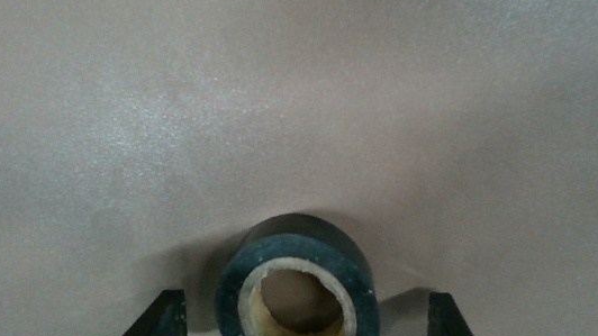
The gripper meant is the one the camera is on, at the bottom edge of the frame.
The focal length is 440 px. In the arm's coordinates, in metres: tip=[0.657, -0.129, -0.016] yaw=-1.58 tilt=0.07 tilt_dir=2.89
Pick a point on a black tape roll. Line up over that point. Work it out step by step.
Black tape roll: pixel (298, 317)
Spot straight below the gripper: (306, 322)
Offset right in the picture ≈ -0.002 m
Offset up in the picture ≈ 0.009 m
Picture right, in the arm's axes = (cos(yaw), sin(yaw)) = (cos(-1.58), sin(-1.58)) = (-0.009, -1.000)
Picture up, in the arm's axes = (-sin(yaw), cos(yaw)) = (1.000, -0.009)
Move = offset right × picture right + offset up × picture up = -0.002 × (-0.009, -1.000) + 0.009 × (1.000, -0.009) = (0.009, 0.002) m
Goal = tip + move = (0.657, -0.129) + (0.009, 0.002) = (0.666, -0.127) m
Length of the move = √(0.009² + 0.002²) = 0.009 m
Lined up already (within 0.02 m)? 0.009 < 0.02, so yes
